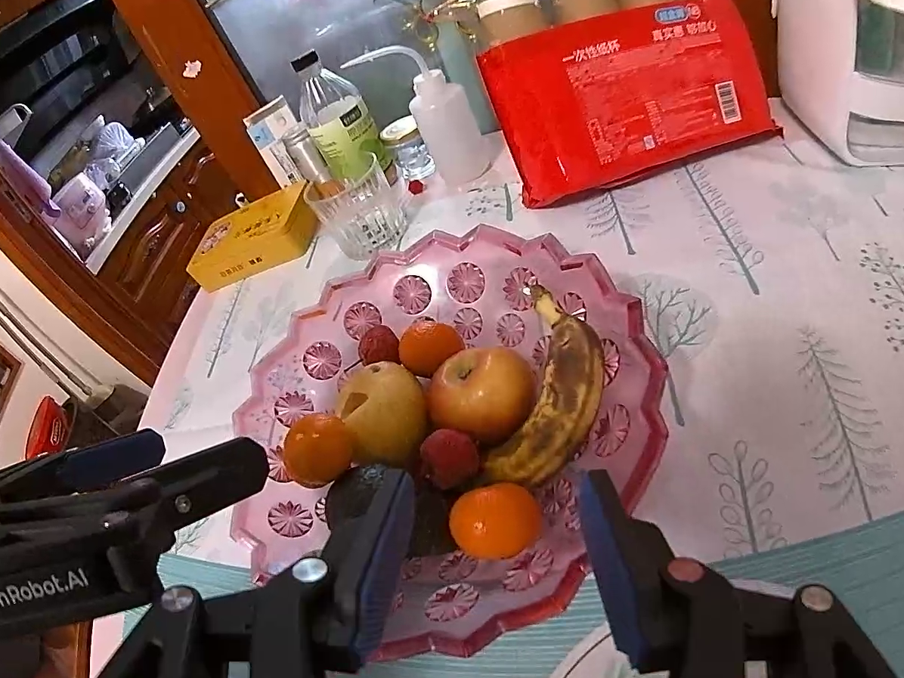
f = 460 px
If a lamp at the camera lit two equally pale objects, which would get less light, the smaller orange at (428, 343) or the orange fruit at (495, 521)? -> The smaller orange.
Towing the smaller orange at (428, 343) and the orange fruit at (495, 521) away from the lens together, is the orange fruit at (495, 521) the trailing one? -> Yes.
